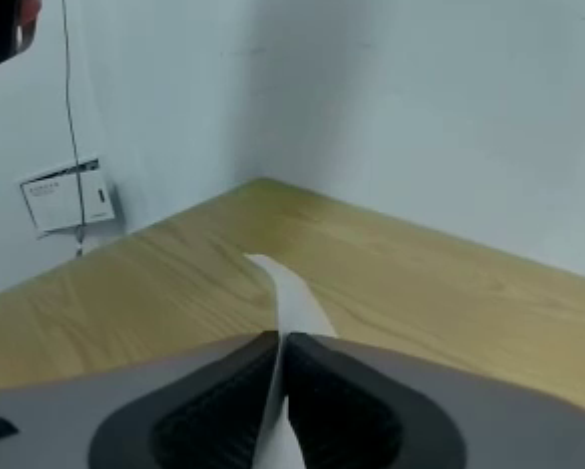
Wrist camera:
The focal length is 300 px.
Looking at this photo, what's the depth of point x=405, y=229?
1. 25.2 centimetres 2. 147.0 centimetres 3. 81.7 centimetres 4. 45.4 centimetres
4
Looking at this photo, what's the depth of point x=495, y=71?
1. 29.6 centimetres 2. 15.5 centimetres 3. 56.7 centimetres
1
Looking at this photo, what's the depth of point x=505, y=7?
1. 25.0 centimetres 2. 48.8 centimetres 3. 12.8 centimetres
1
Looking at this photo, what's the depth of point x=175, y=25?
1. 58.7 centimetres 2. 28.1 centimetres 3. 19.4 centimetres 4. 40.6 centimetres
1
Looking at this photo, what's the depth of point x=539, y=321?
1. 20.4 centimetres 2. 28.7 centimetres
2
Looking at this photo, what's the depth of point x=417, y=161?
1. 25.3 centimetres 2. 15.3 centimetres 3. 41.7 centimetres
3
